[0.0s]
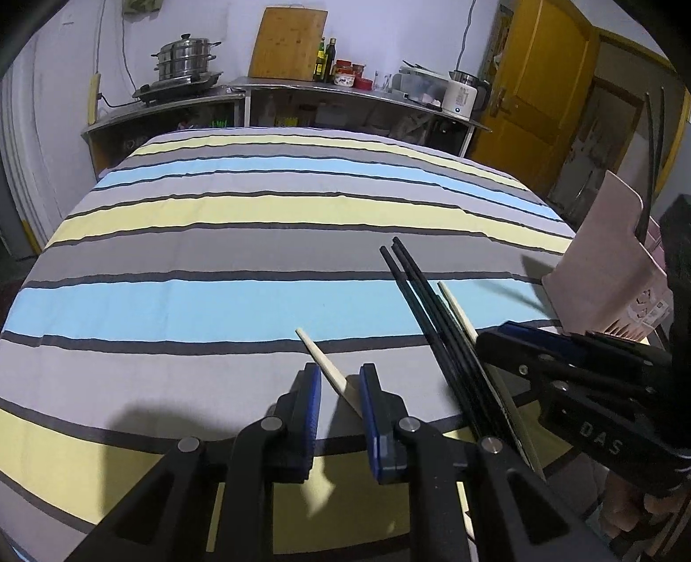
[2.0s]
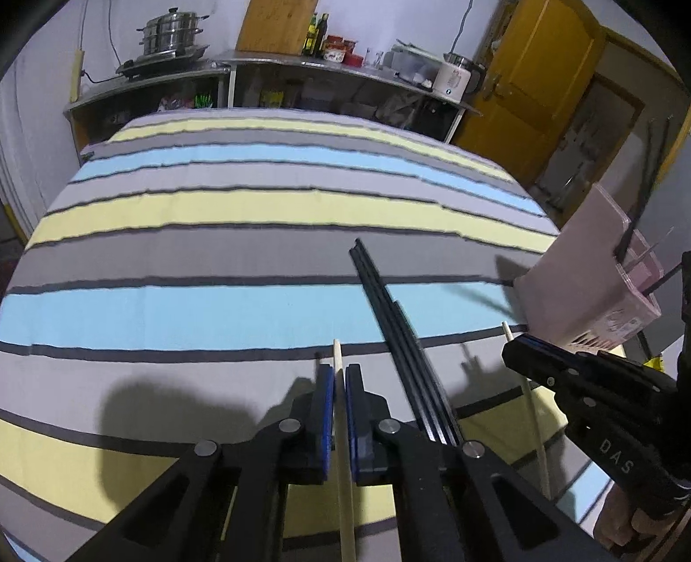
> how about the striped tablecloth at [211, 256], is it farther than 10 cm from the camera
Yes
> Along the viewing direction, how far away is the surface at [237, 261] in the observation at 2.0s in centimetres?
It's about 17.4 cm away.
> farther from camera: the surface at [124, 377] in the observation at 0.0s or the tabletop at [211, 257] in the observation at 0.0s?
The tabletop at [211, 257] in the observation at 0.0s, it's more distant.
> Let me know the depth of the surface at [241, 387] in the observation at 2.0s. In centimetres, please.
It's roughly 12.7 cm from the lens.
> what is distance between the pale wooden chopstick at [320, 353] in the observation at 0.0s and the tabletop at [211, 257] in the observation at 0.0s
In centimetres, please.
9.9 cm or so.
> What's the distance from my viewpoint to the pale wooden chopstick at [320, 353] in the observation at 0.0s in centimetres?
13.4 cm from the camera.
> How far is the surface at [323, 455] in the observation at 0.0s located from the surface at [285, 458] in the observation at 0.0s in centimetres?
Estimated: 4.4 cm.
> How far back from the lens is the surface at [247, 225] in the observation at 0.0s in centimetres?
It's about 19.5 cm away.
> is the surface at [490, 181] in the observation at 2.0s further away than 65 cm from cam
No
